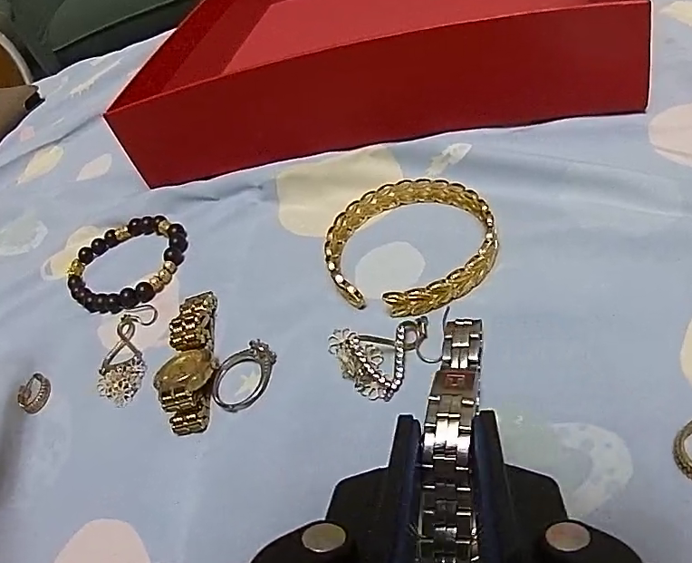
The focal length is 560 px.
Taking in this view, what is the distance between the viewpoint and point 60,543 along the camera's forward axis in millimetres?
158

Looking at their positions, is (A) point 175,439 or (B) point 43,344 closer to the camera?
(A) point 175,439

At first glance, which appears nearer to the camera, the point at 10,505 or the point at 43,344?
the point at 10,505

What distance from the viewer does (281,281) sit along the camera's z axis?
20.0 centimetres

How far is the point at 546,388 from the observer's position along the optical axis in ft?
0.46

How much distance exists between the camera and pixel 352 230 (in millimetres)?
204

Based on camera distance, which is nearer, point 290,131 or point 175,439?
point 175,439

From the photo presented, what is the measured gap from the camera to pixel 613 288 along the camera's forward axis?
0.15 m

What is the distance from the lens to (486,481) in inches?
3.69

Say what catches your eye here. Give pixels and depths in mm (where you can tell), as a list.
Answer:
- dark bead bracelet [129,262]
- silver ring [243,377]
- gold watch [186,367]: 178 mm
- silver watch [456,422]
- gold cuff bracelet [411,249]

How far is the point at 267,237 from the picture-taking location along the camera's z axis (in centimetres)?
21.8

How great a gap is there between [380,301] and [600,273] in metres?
0.07

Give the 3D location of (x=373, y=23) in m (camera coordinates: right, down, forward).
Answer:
(0.013, -0.164, 0.329)

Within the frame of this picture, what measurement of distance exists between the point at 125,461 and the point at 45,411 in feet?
0.19

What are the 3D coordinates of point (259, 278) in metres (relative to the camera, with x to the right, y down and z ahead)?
(-0.032, -0.001, 0.205)

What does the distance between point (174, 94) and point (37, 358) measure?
13.0 centimetres

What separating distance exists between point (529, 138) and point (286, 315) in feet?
0.38

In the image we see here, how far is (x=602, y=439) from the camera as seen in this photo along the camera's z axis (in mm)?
124
